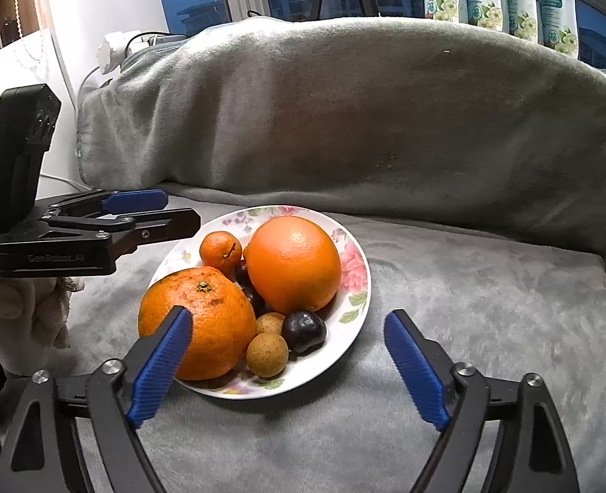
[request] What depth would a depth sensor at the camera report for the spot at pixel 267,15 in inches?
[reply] 29.6 inches
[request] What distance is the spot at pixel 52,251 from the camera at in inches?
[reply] 3.6 inches
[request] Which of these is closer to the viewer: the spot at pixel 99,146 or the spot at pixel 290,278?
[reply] the spot at pixel 290,278
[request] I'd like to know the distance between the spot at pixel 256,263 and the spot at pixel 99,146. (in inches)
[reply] 15.5 inches
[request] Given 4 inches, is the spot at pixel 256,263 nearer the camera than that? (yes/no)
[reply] no
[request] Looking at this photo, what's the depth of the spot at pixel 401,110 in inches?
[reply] 7.7 inches
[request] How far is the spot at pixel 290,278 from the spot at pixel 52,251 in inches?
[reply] 5.3 inches
